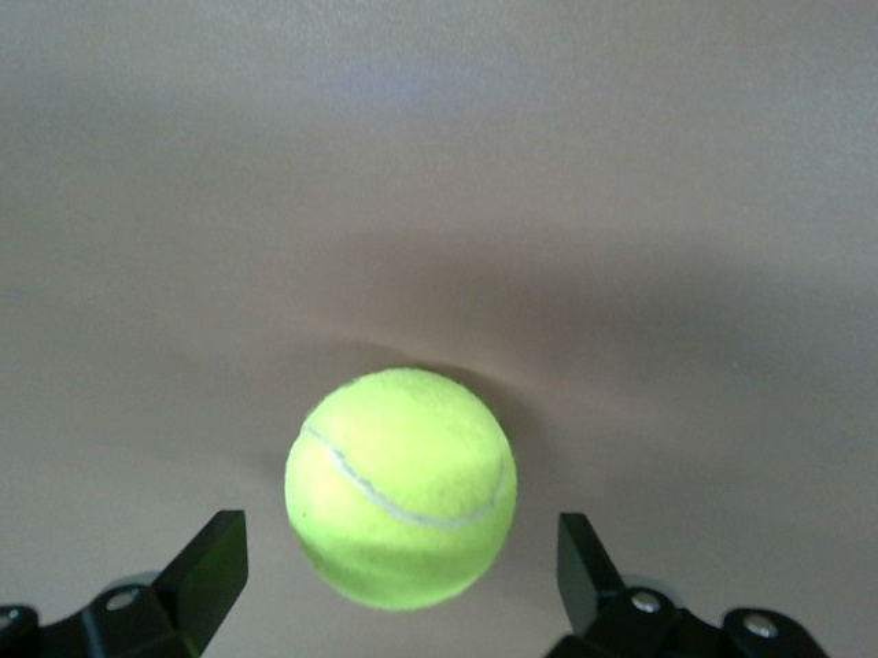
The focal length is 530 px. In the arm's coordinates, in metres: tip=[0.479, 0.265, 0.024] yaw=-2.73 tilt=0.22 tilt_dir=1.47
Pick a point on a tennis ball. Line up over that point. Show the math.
Tennis ball: at (401, 487)
Where the gripper would land: (407, 524)
Offset right in the picture ≈ 0.003 m
Offset up in the picture ≈ 0.028 m
Picture right, in the arm's axes = (cos(yaw), sin(yaw)) = (cos(-2.73), sin(-2.73)) = (-0.916, -0.400)
Picture up, in the arm's axes = (-sin(yaw), cos(yaw)) = (0.400, -0.916)
Move = offset right × picture right + offset up × picture up = 0.003 × (-0.916, -0.400) + 0.028 × (0.400, -0.916) = (0.008, -0.027) m
Target = tip + move = (0.479, 0.265) + (0.008, -0.027) = (0.487, 0.238) m
Length of the move = √(0.008² + (-0.027)²) = 0.028 m
Lined up before the move (within 0.02 m)? 0.028 ≥ 0.02, so no
